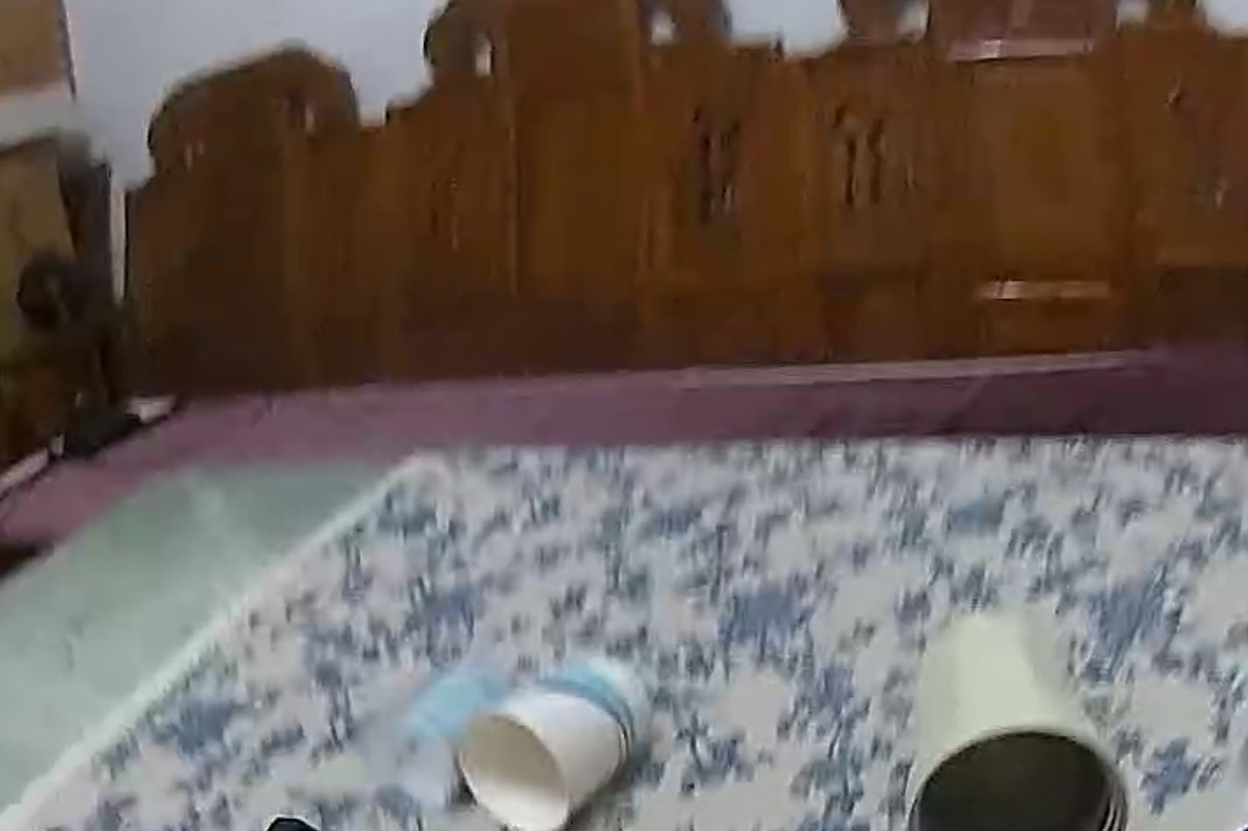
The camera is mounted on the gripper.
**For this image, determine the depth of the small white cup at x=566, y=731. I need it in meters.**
about 0.499 m

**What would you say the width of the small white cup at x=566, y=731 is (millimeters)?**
about 62 mm

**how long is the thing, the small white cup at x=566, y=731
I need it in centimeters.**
about 10.1 cm

